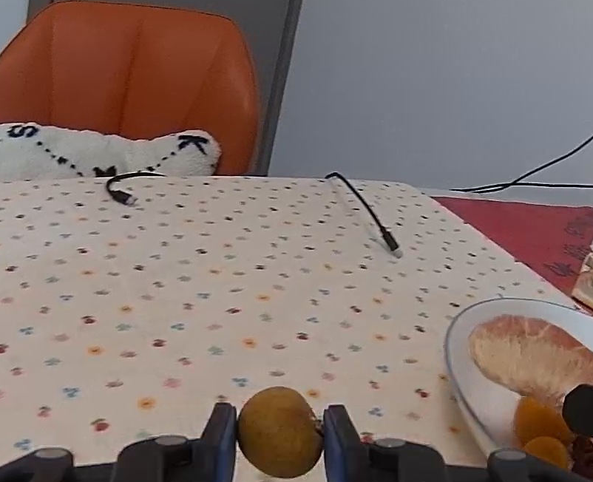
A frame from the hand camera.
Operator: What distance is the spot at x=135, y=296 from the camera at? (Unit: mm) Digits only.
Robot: 337
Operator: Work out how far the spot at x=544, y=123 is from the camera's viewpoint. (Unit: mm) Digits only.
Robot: 1027
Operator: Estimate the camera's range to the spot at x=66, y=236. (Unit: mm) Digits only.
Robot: 391
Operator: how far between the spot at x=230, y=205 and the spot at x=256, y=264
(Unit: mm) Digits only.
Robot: 112
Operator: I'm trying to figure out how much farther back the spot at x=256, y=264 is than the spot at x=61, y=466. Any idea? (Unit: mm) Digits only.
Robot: 327
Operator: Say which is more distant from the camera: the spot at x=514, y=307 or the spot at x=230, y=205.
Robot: spot at x=230, y=205
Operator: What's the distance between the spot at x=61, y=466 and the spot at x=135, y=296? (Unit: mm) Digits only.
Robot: 258
